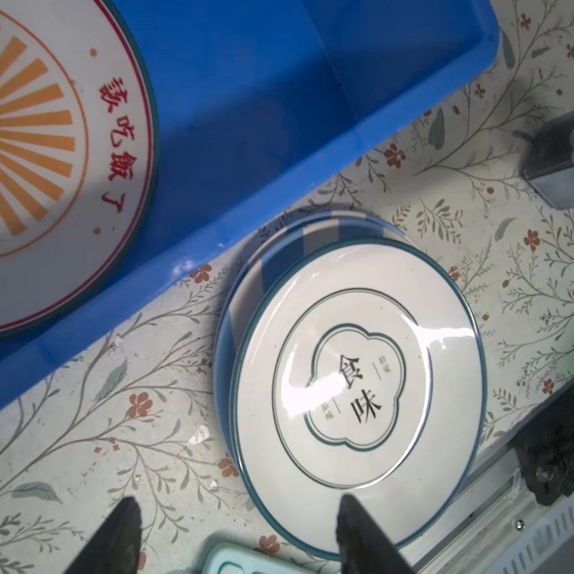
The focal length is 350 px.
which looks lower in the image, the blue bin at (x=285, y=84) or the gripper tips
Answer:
The gripper tips.
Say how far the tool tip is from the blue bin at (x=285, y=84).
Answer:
About 25.4 cm.
